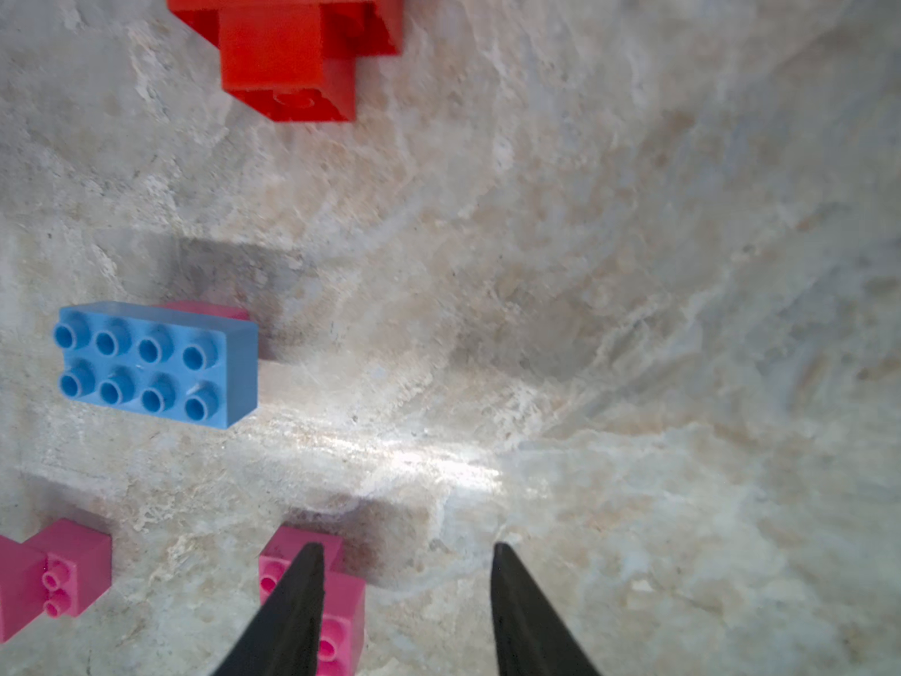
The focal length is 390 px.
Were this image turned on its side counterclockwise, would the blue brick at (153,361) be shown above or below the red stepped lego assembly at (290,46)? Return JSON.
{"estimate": "below"}
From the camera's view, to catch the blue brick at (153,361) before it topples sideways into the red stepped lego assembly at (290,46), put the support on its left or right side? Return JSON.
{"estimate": "right"}
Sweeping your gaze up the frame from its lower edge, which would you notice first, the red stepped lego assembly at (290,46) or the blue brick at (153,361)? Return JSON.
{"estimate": "the blue brick"}
